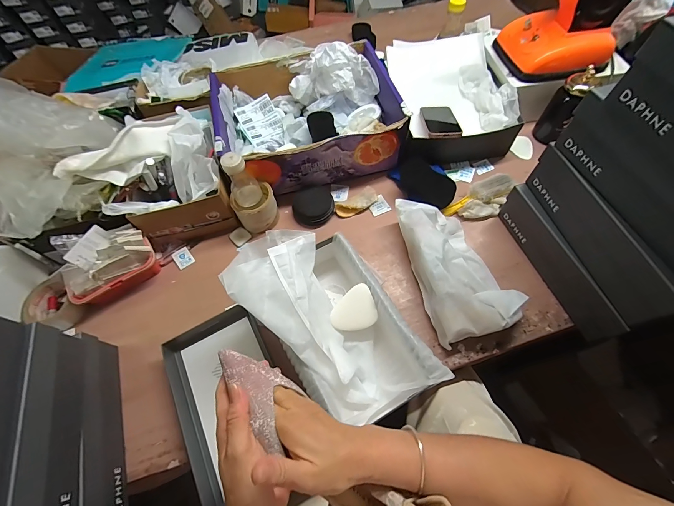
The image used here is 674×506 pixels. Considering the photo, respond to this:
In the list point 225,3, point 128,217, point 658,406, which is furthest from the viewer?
point 225,3

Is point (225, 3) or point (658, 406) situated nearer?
point (658, 406)

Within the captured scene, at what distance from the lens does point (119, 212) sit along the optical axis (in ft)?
1.928

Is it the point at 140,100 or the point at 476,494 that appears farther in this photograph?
the point at 140,100

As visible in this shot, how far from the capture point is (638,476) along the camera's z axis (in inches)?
30.17

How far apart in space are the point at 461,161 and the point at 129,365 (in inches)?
32.57

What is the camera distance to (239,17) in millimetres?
2220

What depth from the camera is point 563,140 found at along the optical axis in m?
0.486

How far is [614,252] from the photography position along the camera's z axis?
445 millimetres

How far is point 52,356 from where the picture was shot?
41.9 centimetres

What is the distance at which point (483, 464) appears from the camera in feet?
0.964

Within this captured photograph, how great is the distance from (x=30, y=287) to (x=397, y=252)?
2.423 feet

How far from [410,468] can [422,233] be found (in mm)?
378

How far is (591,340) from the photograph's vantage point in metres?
0.533

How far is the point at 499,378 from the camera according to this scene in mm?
1129

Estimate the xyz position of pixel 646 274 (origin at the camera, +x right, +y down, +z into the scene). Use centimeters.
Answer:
(41.4, 2.9, 41.1)

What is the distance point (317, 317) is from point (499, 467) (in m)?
0.292

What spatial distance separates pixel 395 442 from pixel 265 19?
2.581 metres

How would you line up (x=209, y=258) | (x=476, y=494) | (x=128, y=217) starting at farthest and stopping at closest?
(x=209, y=258)
(x=128, y=217)
(x=476, y=494)

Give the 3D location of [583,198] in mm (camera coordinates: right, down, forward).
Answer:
(382, -85, 475)

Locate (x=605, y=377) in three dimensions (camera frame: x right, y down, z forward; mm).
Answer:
(891, 410, 1016)

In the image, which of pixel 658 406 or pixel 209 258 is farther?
pixel 658 406

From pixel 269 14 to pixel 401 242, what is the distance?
2.224m
